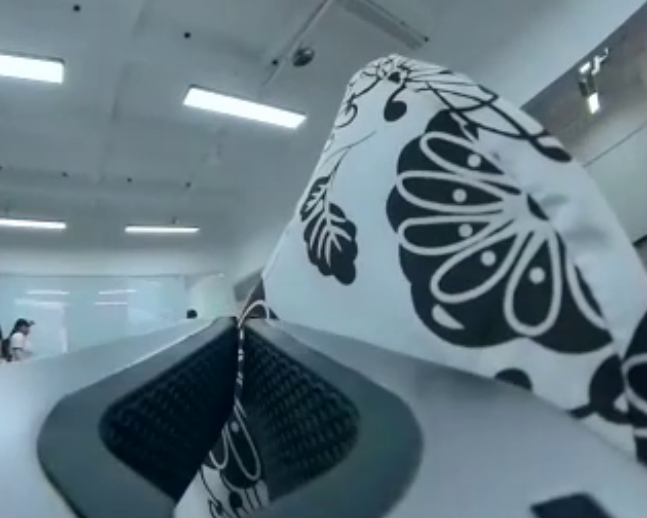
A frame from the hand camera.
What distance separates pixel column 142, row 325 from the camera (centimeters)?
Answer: 493.0cm
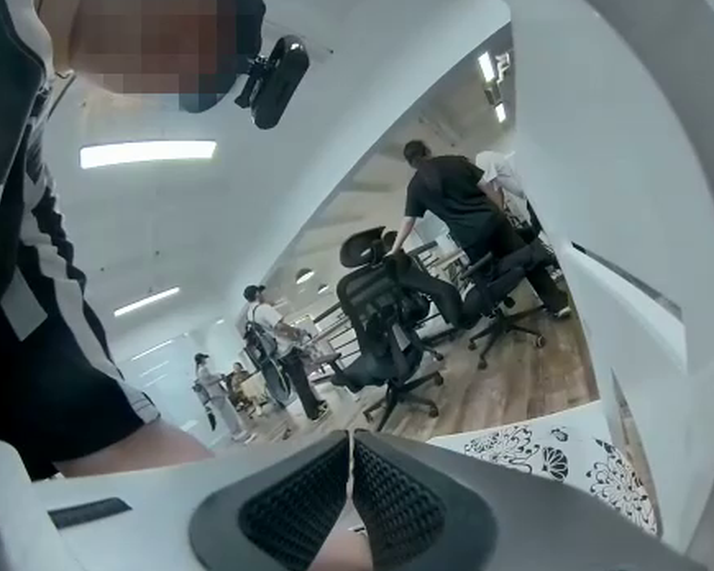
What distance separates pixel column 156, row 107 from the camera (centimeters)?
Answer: 179.8cm
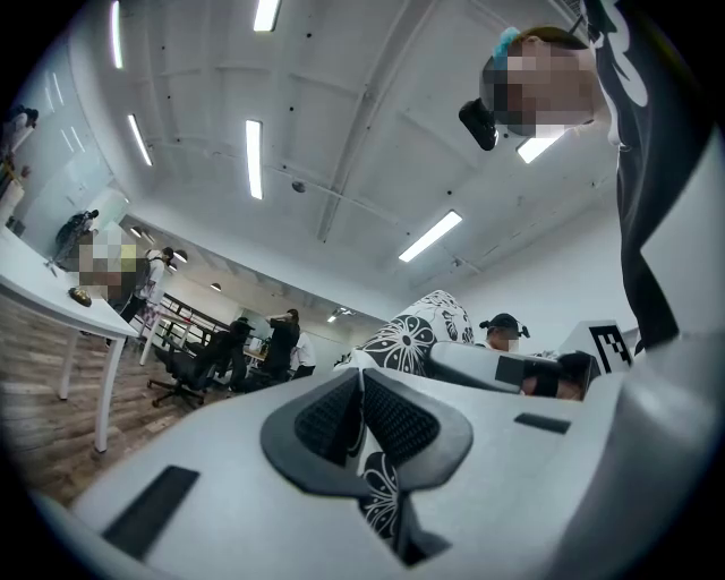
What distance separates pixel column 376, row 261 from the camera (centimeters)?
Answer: 394.5cm
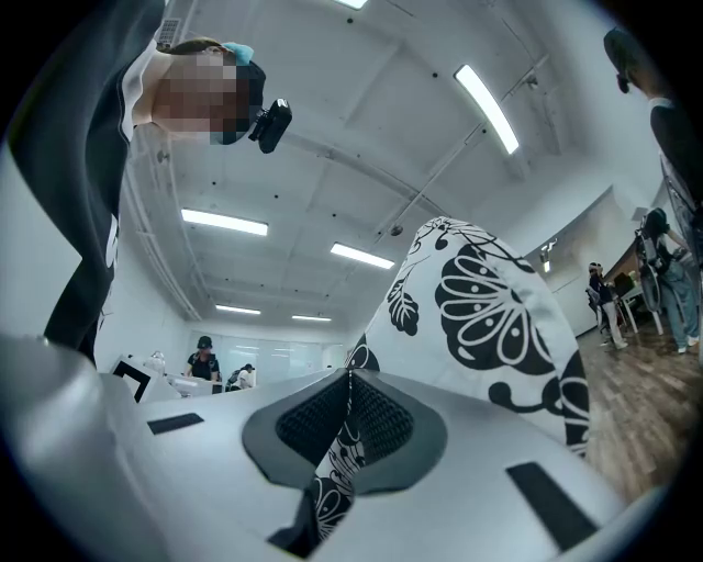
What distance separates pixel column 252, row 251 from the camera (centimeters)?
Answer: 334.5cm
